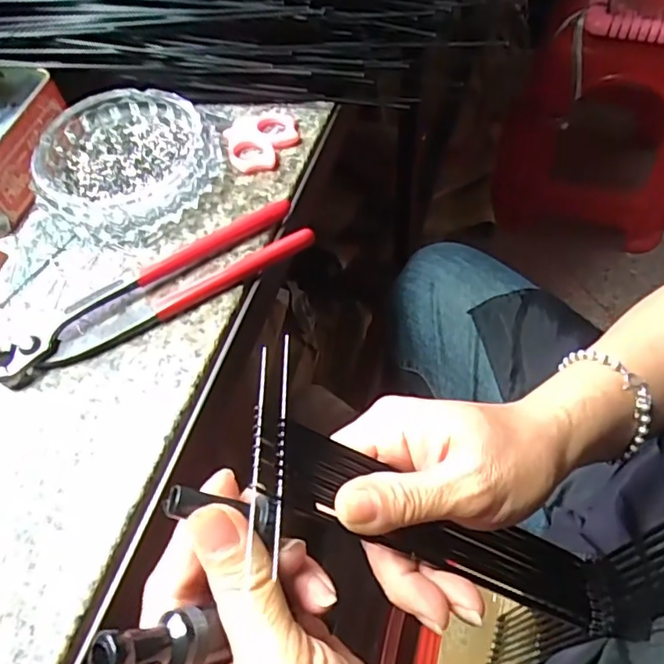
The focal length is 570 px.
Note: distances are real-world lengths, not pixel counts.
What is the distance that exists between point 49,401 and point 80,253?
0.351ft

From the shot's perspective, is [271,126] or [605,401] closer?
[605,401]

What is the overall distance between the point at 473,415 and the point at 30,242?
31.8 centimetres

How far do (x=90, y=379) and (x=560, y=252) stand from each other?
1213mm

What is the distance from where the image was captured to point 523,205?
4.222 ft

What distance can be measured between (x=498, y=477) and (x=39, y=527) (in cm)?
22.2

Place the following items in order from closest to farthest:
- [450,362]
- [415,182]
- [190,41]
[190,41] < [450,362] < [415,182]

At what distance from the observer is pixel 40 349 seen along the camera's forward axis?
12.63 inches

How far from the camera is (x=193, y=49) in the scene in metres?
0.405

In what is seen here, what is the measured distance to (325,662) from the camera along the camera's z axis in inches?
6.53

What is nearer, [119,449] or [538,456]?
[538,456]

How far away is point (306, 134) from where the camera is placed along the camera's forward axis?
1.378ft

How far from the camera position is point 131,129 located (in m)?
0.419

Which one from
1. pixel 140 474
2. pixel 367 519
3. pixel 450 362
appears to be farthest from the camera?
pixel 450 362

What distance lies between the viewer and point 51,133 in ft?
1.319

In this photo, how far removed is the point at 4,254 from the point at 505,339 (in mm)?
382

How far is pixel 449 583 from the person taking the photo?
22.6 cm

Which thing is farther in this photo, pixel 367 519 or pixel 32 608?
pixel 32 608

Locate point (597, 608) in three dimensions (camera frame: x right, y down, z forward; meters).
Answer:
(0.139, 0.145, 0.298)

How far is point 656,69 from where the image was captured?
96.8 cm

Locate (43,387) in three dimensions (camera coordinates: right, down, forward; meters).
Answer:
(-0.165, 0.032, 0.323)

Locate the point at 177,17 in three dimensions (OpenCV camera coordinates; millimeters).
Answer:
(-110, -224, 403)

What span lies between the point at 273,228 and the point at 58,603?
241 mm
